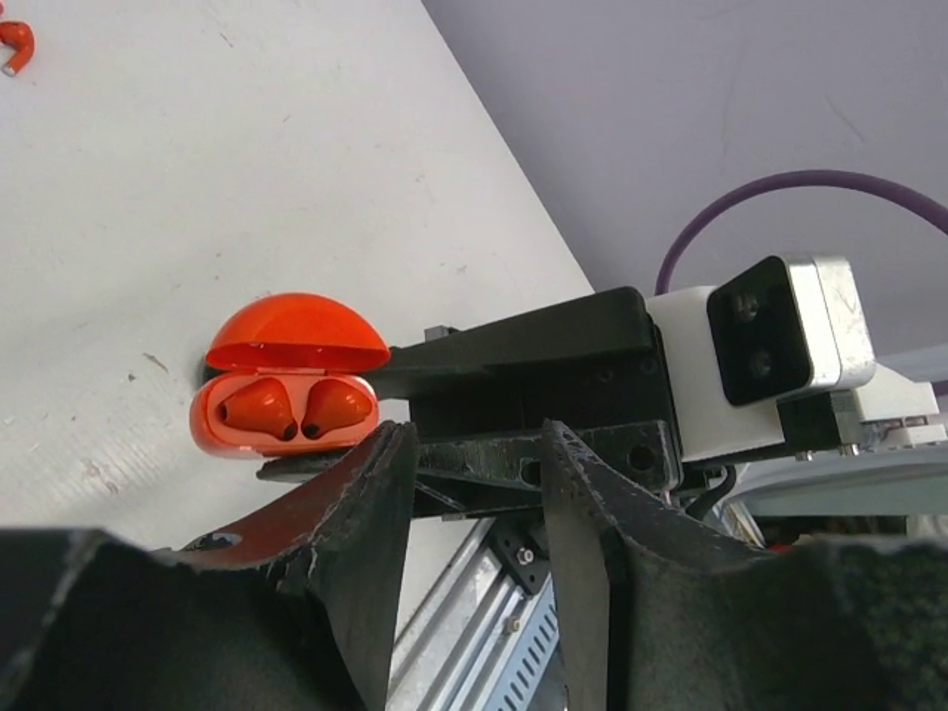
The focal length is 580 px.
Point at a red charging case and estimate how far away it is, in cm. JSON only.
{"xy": [301, 341], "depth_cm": 14.1}
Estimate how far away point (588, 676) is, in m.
0.081
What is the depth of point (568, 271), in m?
0.692
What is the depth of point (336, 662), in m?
0.076
